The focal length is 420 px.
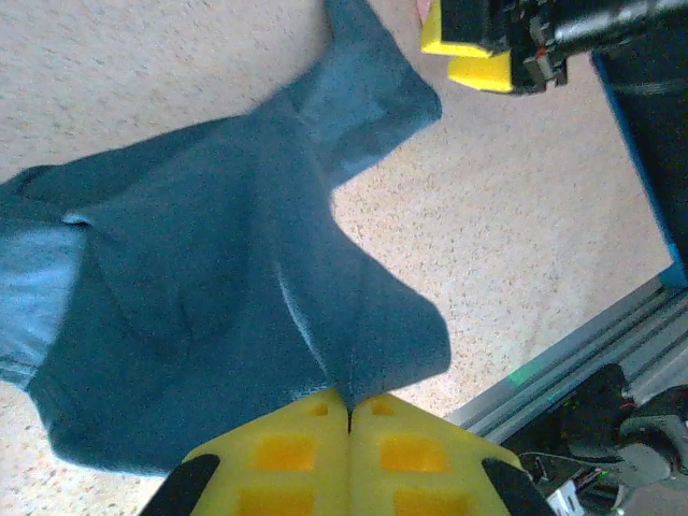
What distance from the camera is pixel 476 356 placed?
424mm

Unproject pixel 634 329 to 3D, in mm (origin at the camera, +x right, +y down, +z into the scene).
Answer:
(371, 92, 528)

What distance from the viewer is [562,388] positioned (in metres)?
0.461

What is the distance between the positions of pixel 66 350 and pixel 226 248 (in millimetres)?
123

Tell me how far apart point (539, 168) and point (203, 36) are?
0.393 meters

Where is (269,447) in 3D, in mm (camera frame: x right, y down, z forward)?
(-13, 32, 71)

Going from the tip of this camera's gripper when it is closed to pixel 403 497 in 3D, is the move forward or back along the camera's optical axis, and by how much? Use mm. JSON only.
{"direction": "back", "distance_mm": 34}

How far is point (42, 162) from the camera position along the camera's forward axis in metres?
0.305

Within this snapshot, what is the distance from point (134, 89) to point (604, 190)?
21.73 inches

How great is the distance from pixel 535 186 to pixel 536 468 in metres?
0.308

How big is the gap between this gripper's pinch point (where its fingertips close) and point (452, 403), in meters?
0.345

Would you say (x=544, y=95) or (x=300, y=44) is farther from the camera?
(x=544, y=95)

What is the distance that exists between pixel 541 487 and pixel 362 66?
455 millimetres

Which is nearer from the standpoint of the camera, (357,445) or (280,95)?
(357,445)

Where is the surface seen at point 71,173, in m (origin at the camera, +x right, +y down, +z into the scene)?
(-0.199, -0.061, 0.303)

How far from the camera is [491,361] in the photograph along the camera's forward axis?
43.0 centimetres

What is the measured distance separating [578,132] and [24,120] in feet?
1.947

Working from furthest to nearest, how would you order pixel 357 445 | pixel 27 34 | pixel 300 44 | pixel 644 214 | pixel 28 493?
1. pixel 644 214
2. pixel 300 44
3. pixel 27 34
4. pixel 28 493
5. pixel 357 445

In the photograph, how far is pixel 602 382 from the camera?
18.78 inches

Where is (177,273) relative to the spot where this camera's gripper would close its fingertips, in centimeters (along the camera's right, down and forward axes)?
(-11.9, -2.3, 20.4)

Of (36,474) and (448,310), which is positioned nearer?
(36,474)

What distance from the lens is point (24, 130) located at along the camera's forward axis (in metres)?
0.304

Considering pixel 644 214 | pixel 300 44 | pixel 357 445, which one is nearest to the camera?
pixel 357 445

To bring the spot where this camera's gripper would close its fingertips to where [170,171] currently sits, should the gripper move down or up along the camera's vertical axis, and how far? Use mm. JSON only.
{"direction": "up", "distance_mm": 99}

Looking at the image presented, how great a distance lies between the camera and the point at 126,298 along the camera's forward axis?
0.286 metres

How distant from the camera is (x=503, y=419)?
427mm

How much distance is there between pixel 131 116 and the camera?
33.4cm
